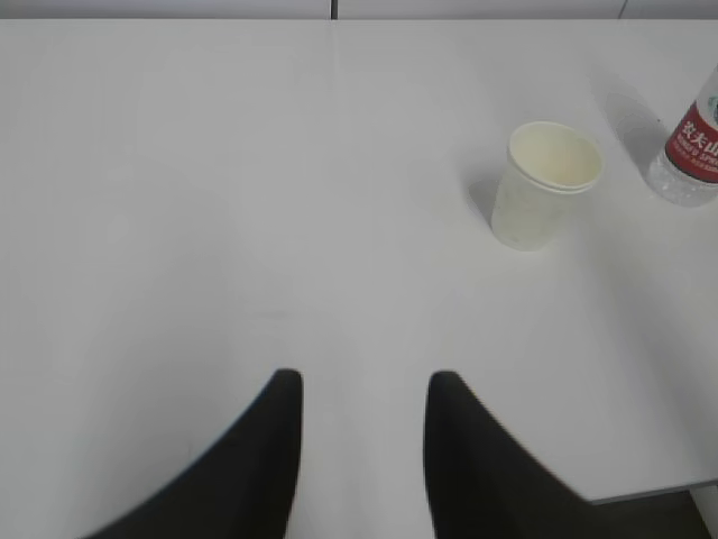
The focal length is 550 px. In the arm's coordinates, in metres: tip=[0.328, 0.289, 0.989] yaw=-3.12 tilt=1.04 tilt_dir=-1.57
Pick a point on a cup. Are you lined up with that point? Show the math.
Cup: at (542, 184)
Spot straight below the gripper: below the picture
Offset right in the picture ≈ 0.129 m
Offset up in the picture ≈ 0.226 m
Picture right, in the arm's axes = (cos(yaw), sin(yaw)) = (cos(-3.12), sin(-3.12)) = (-1.000, -0.022)
Picture up, in the arm's axes = (-sin(yaw), cos(yaw)) = (0.022, -1.000)
Move = offset right * picture right + offset up * picture up = 0.129 * (-1.000, -0.022) + 0.226 * (0.022, -1.000) = (-0.124, -0.229) m
Goal = tip + move = (0.328, 0.289) + (-0.124, -0.229) = (0.204, 0.060) m
Distance to move = sqrt((-0.124)^2 + (-0.229)^2) = 0.260 m
Lined up (within 0.02 m)? 0.260 >= 0.02, so no
